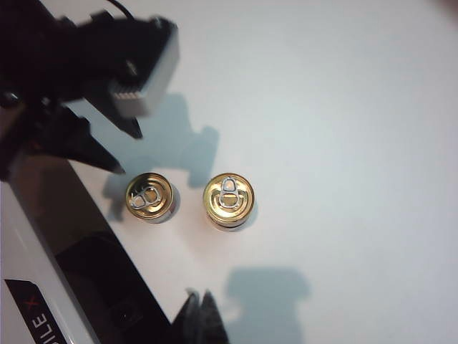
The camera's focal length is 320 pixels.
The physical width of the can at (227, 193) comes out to 5.4 centimetres.
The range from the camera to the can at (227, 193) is 33.8 centimetres.
